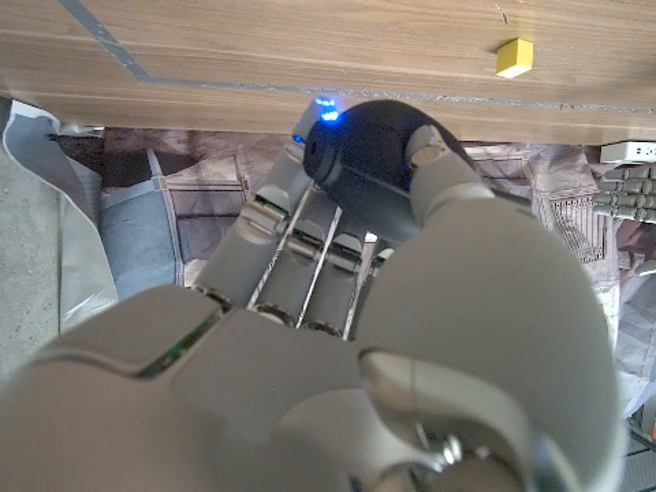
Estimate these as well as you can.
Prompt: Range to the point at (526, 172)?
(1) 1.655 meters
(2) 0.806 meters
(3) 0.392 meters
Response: 2

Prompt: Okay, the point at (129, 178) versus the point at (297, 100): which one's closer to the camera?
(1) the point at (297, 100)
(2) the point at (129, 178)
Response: 1

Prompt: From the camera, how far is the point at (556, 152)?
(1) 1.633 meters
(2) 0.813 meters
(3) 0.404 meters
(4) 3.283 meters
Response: 2

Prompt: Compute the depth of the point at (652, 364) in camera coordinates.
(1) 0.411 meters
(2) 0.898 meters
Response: 2

